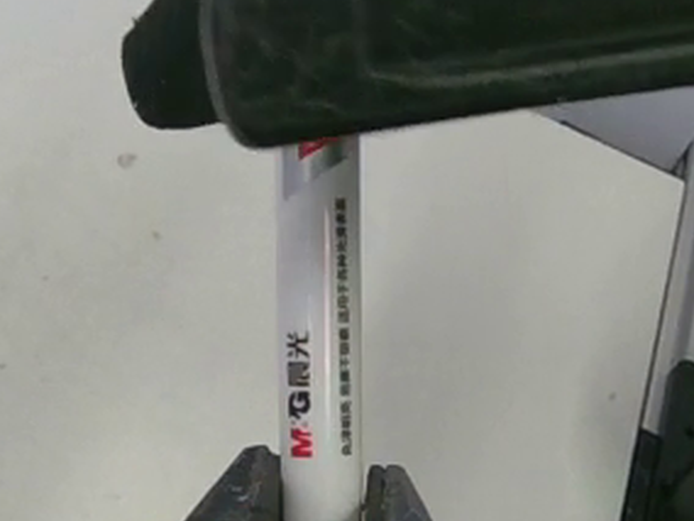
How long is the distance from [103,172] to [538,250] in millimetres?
254

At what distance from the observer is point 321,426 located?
12.5cm

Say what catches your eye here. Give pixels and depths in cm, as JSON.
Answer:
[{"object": "white marker", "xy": [323, 377], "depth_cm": 12.5}]

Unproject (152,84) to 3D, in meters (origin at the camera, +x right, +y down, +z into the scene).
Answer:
(-0.027, -0.024, 0.152)

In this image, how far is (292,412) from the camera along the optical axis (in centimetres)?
12.6

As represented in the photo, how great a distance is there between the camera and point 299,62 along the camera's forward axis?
0.084 metres

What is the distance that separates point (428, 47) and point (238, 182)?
52.3cm

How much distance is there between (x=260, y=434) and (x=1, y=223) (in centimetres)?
17.2

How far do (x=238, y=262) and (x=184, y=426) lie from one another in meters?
0.105

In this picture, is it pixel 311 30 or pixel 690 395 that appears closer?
pixel 311 30

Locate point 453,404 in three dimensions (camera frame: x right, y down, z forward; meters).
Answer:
(0.056, 0.076, 0.550)

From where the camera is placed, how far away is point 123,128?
0.604 metres

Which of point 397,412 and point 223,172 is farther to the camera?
point 223,172

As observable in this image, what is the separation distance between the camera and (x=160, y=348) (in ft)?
1.721

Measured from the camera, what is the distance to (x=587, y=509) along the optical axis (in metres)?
0.533

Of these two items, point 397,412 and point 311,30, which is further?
point 397,412

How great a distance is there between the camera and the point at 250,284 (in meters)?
0.563

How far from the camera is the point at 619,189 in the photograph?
0.684 m
